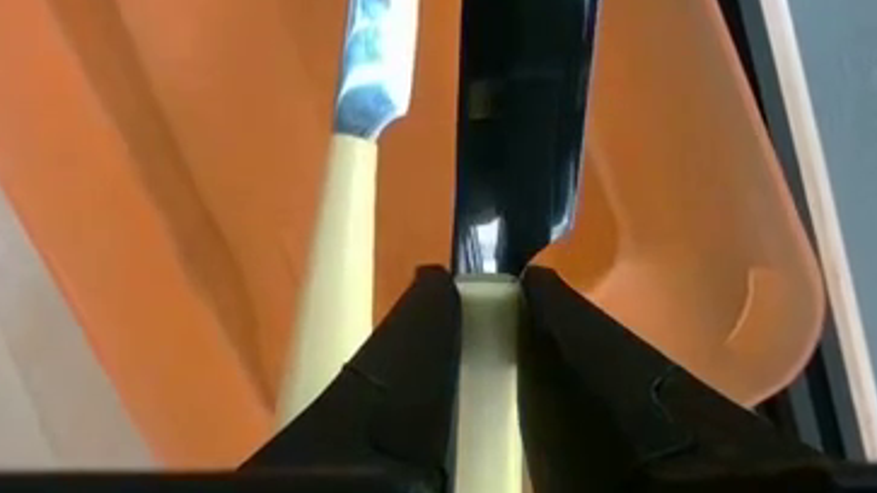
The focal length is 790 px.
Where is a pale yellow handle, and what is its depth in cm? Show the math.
Pixel: (329, 334)
Edge pixels: (306, 278), (370, 291)
Apparent size = √((370 - 306)² + (291 - 278)²) = 65 px
Real size ≈ 1.2 cm
Depth = focal length × real size / apparent size = 790 × 1.2 / 65 = 14.6 cm
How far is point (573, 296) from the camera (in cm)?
9.6
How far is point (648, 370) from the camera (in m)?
0.075
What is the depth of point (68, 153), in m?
0.187
